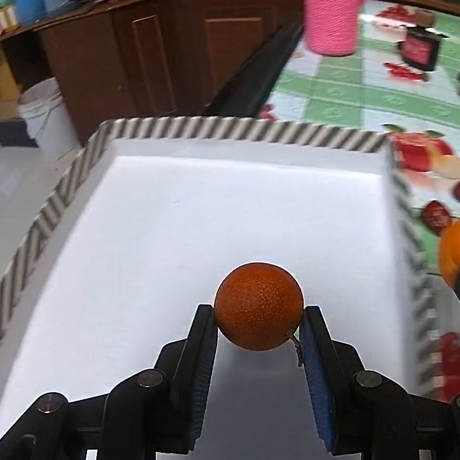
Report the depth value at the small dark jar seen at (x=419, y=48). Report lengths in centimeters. approximately 39.0 centimeters
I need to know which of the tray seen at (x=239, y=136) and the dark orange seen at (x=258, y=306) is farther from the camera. the tray
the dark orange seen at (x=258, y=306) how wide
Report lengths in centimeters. approximately 3.1 centimeters
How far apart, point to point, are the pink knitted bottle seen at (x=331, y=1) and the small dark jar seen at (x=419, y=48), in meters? approximately 0.144 meters
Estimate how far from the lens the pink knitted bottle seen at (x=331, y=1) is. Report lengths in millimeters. approximately 361 millimeters
